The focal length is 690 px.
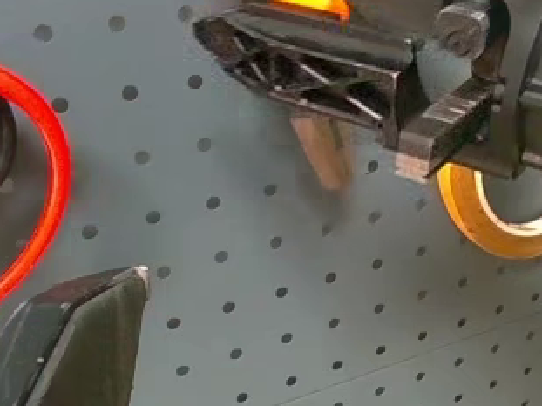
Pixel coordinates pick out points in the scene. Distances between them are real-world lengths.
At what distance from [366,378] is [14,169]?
19.4 centimetres

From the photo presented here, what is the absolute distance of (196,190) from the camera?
0.270 meters

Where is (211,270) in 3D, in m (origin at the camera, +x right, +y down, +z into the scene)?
(-0.024, 0.028, 0.285)

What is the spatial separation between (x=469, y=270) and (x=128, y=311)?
0.882ft

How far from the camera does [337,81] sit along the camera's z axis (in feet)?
0.611

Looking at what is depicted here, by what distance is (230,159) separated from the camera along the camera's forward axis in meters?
0.271

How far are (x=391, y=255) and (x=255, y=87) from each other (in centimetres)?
12.9

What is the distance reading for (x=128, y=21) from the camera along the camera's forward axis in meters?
0.240

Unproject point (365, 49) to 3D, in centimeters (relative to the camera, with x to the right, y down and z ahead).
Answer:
(2.4, -3.9, 17.5)

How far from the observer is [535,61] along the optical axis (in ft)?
0.519

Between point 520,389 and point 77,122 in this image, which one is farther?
point 520,389

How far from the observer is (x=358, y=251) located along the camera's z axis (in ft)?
1.016

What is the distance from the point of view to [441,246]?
327mm

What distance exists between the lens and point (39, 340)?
0.077m

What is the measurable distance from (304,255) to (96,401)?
218 millimetres

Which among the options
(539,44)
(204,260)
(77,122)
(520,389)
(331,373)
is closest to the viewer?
(539,44)

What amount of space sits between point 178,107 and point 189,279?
0.072 meters

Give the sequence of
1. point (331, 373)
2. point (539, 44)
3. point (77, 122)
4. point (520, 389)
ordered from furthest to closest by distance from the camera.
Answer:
1. point (520, 389)
2. point (331, 373)
3. point (77, 122)
4. point (539, 44)

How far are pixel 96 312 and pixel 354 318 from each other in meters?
0.247

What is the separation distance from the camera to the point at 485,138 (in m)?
0.173

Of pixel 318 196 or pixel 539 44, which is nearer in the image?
pixel 539 44

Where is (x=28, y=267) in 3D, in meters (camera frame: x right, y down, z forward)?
(-0.074, 0.020, 0.215)

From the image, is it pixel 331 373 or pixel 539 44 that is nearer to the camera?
pixel 539 44
